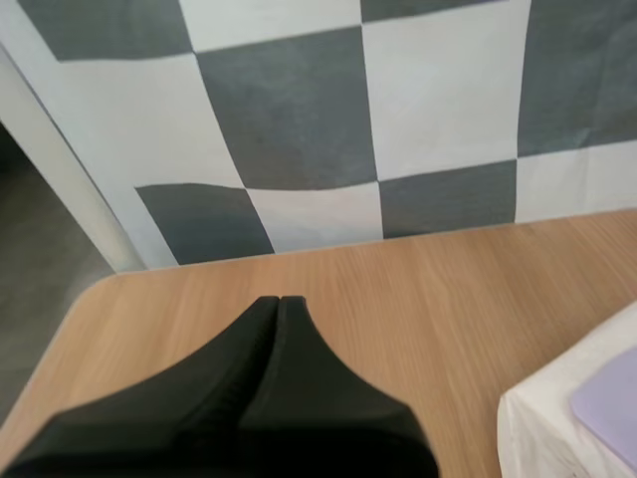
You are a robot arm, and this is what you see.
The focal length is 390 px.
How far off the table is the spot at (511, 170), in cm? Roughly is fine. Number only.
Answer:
6
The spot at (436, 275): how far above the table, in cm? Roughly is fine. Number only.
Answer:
0
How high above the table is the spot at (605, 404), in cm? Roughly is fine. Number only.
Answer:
8
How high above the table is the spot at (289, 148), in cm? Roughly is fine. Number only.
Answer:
13
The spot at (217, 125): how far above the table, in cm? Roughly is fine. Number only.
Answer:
16
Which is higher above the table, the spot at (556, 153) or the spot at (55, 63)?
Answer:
spot at (55, 63)
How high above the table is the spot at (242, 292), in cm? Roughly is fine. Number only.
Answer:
0
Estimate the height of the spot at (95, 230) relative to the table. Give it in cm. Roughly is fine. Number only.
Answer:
5
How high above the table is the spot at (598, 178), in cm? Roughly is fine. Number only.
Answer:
4
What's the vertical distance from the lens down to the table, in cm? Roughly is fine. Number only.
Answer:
32
